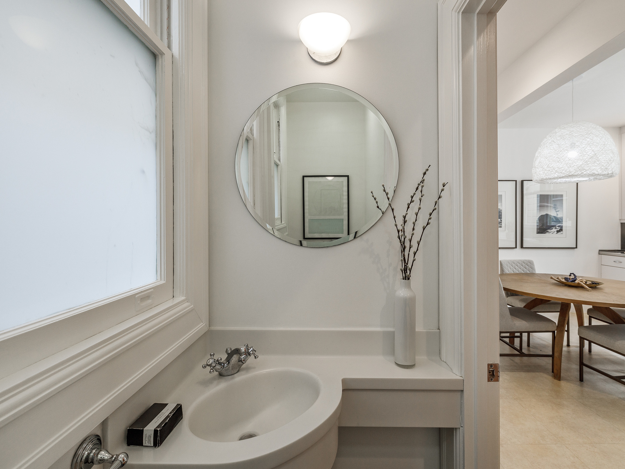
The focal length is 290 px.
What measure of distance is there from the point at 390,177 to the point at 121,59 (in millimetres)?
961

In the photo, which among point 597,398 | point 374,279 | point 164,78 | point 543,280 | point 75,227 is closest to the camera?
point 75,227

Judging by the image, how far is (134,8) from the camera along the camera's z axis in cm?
94

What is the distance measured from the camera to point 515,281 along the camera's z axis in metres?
2.73

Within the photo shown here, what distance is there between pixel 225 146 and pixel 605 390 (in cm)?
317

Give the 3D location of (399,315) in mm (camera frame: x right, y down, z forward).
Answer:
(329, 307, 1088)

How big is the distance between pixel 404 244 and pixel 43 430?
1.08 m

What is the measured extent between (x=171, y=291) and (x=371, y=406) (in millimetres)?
818

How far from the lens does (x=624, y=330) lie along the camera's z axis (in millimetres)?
2086

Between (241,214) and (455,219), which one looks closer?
(455,219)

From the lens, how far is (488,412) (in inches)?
37.8

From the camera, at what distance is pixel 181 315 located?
3.34 feet

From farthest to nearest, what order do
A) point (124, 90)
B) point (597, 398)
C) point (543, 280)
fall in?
point (543, 280), point (597, 398), point (124, 90)

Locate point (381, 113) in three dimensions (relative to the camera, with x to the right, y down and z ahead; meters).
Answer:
(0.29, -0.50, 1.21)

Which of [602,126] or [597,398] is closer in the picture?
[597,398]

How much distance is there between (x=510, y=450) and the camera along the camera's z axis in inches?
63.4

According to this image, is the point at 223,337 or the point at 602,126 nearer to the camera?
the point at 223,337

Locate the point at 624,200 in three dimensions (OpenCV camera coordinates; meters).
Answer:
(4.28, -0.47, 3.82)

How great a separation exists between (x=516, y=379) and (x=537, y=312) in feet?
3.33

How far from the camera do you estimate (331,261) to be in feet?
4.04

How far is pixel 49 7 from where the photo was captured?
2.11 ft

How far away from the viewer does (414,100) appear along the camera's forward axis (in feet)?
3.91

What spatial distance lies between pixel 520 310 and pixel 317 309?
7.91 ft
